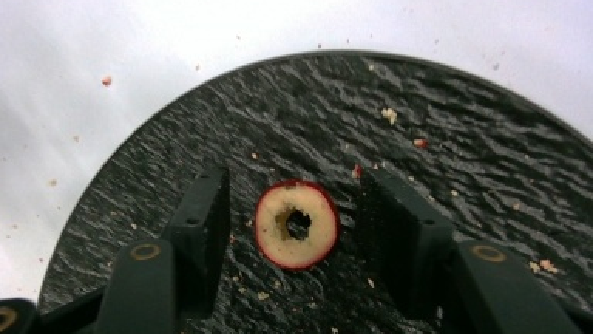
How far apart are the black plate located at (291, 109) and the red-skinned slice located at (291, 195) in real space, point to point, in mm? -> 34 mm
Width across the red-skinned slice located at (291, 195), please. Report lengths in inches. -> 1.1 in
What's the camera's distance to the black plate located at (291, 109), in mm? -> 125 mm
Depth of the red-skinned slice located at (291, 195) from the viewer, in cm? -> 10.9 cm
